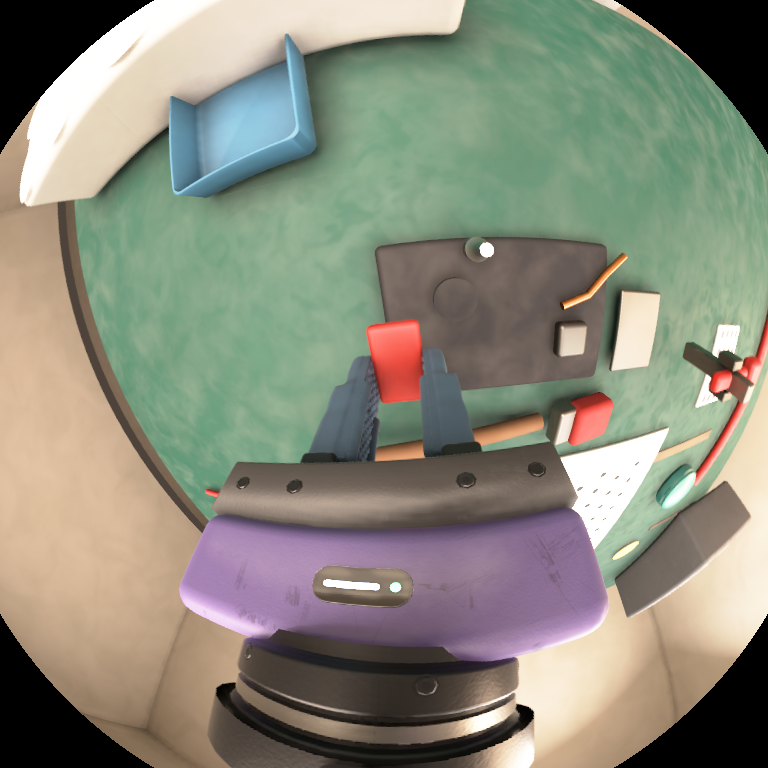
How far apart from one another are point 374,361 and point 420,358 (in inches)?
0.98

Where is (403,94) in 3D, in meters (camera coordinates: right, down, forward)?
(0.016, -0.242, 0.131)

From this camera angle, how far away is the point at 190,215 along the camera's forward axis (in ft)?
0.613

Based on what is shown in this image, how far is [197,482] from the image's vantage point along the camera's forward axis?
1.287 ft

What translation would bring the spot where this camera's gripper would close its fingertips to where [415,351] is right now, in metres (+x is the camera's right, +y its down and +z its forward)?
(0.007, -0.011, -0.013)

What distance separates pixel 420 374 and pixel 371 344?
0.103ft

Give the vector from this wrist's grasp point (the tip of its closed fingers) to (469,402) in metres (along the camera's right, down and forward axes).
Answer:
(0.079, 0.025, 0.114)

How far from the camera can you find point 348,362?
256 mm

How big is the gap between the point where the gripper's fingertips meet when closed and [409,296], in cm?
8.7

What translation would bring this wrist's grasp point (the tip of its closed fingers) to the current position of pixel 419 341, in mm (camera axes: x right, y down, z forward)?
(9, -16, -15)

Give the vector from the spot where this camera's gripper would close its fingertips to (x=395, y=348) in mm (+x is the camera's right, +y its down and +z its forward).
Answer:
(-3, -13, -13)

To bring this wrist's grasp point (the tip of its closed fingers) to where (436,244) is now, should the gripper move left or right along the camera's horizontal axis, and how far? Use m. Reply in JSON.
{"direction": "right", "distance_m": 0.032}

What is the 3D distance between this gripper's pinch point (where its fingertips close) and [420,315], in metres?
0.084

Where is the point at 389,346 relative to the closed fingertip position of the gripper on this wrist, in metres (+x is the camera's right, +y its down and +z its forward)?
(-0.006, -0.014, -0.013)

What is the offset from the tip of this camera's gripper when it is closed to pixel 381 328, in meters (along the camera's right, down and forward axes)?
(-0.010, -0.022, -0.017)

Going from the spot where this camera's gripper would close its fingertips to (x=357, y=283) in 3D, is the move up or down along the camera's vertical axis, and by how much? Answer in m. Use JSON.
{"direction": "up", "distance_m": 0.080}

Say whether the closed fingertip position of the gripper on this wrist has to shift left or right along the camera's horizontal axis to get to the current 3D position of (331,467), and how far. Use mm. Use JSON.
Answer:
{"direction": "left", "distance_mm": 23}

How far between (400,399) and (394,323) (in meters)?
0.045

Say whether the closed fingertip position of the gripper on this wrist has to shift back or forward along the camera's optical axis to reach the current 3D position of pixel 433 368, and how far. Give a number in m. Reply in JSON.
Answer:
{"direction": "back", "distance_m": 0.030}

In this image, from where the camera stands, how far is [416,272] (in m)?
0.200
